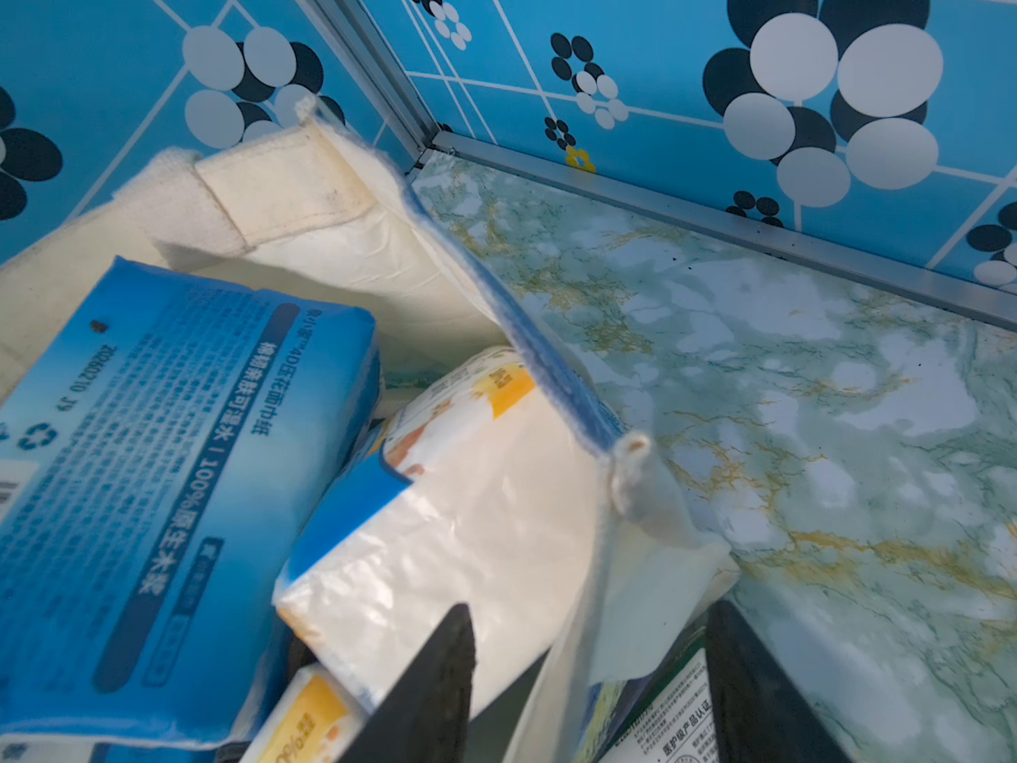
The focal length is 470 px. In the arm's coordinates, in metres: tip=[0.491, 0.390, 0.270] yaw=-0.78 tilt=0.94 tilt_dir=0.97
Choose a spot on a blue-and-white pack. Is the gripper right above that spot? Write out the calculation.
Blue-and-white pack: at (80, 571)
Going straight down, the gripper lands at: (580, 629)
Gap right in the image ≈ -0.139 m
Gap up in the image ≈ 0.009 m
Image right, in the arm's axes = (cos(yaw), sin(yaw)) = (cos(-0.78), sin(-0.78)) = (0.711, -0.703)
Image up, in the arm's axes = (-sin(yaw), cos(yaw)) = (0.703, 0.711)
Move = gap right × image right + gap up × image up = -0.139 × (0.711, -0.703) + 0.009 × (0.703, 0.711) = (-0.093, 0.104) m
Goal = tip + move = (0.491, 0.390) + (-0.093, 0.104) = (0.398, 0.494) m
Distance to move = √((-0.093)² + 0.104²) = 0.140 m
Lined up (within 0.02 m)? 0.140 ≥ 0.02, so no
